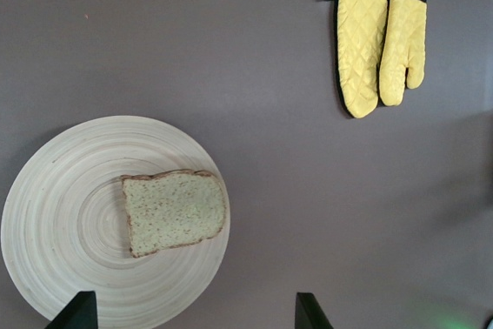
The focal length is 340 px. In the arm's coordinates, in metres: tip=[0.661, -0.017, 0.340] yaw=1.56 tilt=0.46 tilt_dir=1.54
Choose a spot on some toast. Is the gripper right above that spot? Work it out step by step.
Toast: at (174, 211)
Spot straight below the gripper: (103, 209)
Offset right in the image ≈ 0.094 m
Offset up in the image ≈ -0.007 m
Image right, in the arm's axes = (cos(yaw), sin(yaw)) = (cos(1.56), sin(1.56)) = (0.011, 1.000)
Image up, in the arm's axes = (-sin(yaw), cos(yaw)) = (-1.000, 0.011)
Move = offset right × image right + offset up × image up = 0.094 × (0.011, 1.000) + (-0.007) × (-1.000, 0.011) = (0.008, 0.094) m
Goal = tip + move = (0.661, -0.017) + (0.008, 0.094) = (0.669, 0.077) m
Length of the move = √(0.008² + 0.094²) = 0.094 m
Lined up (within 0.02 m)? 0.094 ≥ 0.02, so no
